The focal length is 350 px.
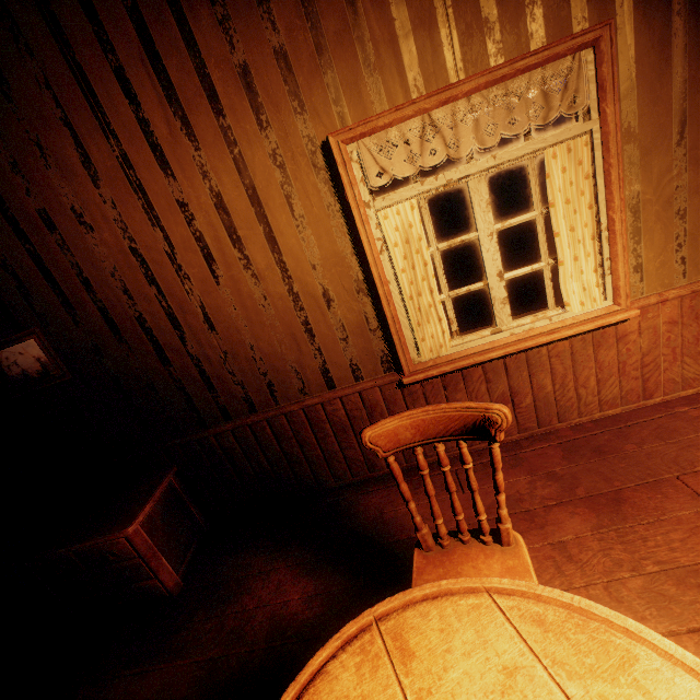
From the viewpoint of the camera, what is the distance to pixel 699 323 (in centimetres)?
241

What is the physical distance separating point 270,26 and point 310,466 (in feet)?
9.53

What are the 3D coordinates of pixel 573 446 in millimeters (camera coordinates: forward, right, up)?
(2539, 1623, -702)

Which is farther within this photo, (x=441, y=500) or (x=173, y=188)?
(x=441, y=500)

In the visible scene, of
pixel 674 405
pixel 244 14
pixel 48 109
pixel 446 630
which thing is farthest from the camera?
pixel 674 405

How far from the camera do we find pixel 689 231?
2229 mm

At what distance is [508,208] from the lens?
68.6 ft

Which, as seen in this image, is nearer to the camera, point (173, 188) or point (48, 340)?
point (173, 188)

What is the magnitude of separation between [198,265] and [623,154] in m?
2.73

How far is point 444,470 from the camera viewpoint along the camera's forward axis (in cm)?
151

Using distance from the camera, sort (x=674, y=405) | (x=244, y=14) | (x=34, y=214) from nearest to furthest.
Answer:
1. (x=244, y=14)
2. (x=34, y=214)
3. (x=674, y=405)

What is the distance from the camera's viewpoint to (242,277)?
239 centimetres

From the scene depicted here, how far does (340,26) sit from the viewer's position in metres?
1.88

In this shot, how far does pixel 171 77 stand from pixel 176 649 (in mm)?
3401

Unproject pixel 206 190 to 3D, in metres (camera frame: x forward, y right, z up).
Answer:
(2.19, -0.90, 1.00)

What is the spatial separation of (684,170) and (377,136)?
1856 mm

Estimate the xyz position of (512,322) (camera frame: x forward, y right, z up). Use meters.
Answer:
(2.48, 1.15, 0.20)

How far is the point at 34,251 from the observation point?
2.35 metres

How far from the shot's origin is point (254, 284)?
2406mm

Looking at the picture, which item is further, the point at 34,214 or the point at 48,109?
the point at 34,214

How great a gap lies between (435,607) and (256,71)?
2660 millimetres

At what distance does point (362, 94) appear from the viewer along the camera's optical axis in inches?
78.4

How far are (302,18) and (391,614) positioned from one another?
2775 mm
